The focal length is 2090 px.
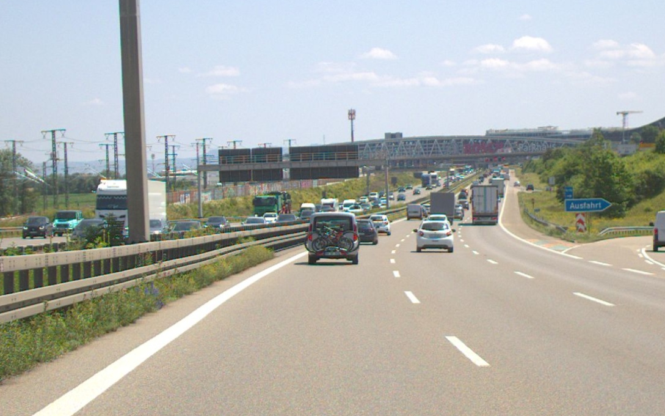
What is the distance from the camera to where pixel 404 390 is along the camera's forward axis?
1970 centimetres

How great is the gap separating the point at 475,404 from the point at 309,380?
3048 mm

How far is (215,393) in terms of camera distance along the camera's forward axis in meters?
19.2

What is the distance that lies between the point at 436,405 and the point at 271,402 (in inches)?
58.4

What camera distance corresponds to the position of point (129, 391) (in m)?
19.1

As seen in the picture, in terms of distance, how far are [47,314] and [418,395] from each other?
7047 mm

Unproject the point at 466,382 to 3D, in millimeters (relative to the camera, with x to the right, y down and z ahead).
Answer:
(1356, 1735, 21046)

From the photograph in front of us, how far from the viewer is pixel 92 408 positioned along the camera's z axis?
17.5 metres

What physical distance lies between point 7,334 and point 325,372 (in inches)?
132

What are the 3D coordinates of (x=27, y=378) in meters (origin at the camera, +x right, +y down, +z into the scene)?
(-2.95, 1.63, 20.15)

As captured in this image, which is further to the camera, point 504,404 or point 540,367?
point 540,367

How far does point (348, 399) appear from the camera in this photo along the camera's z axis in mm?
18760

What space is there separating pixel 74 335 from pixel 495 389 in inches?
253

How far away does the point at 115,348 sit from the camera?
84.7 feet

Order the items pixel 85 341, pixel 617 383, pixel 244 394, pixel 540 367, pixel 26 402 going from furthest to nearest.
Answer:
pixel 85 341 > pixel 540 367 > pixel 617 383 > pixel 244 394 > pixel 26 402

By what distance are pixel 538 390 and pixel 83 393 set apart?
4.36 m

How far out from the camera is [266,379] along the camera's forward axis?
69.2ft

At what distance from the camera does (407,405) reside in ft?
59.1

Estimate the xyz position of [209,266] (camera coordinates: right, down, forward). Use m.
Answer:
(-2.87, 1.36, 48.91)

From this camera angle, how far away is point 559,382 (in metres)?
20.8

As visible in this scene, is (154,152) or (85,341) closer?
(85,341)

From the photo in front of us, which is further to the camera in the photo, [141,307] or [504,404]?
[141,307]

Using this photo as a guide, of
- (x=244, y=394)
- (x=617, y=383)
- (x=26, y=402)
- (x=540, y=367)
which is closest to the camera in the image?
(x=26, y=402)
